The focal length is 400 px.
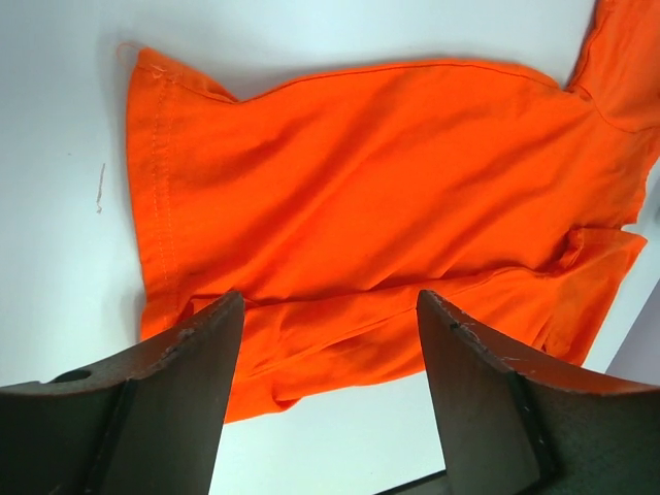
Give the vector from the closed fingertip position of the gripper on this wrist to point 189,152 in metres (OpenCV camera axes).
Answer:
(-0.071, -0.067, 0.053)

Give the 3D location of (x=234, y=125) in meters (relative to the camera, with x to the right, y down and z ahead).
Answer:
(-0.050, -0.064, 0.205)

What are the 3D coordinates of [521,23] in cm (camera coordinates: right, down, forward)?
(13.8, -16.7, 29.3)

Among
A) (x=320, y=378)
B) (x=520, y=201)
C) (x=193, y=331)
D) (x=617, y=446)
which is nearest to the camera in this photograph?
(x=617, y=446)

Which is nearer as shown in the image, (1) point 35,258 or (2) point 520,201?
(1) point 35,258

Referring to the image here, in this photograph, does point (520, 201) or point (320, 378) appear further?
point (520, 201)

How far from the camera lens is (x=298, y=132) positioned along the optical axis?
0.743 feet

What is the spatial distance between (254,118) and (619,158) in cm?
42.5

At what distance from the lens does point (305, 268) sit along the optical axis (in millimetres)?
271

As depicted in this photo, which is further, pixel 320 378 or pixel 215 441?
pixel 320 378

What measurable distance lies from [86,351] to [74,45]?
15.7 cm

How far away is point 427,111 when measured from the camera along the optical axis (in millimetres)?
272

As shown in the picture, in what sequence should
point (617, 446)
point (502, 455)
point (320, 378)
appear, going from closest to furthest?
point (617, 446)
point (502, 455)
point (320, 378)

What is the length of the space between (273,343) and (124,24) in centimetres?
18.6

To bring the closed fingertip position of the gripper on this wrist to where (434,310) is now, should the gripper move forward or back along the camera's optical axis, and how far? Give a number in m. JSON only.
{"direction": "back", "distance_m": 0.024}

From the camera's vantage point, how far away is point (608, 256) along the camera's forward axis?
48.0 cm

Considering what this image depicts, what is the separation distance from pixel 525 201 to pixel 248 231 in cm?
26.7

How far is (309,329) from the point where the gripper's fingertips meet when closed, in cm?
12.8

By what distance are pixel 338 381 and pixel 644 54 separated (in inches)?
16.66

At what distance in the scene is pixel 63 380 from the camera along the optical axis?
0.072 metres

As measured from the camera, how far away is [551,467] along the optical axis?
6.4 cm

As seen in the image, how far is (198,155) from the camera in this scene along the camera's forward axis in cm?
20.6

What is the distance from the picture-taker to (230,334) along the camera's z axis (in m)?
0.132

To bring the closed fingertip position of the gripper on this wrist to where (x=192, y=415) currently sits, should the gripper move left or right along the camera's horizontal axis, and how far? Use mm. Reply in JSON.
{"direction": "left", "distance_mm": 32}

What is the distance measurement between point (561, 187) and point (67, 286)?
1.378 ft

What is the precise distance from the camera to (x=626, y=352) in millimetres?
758

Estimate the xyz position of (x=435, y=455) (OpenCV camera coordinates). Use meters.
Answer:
(0.130, 0.260, 0.508)
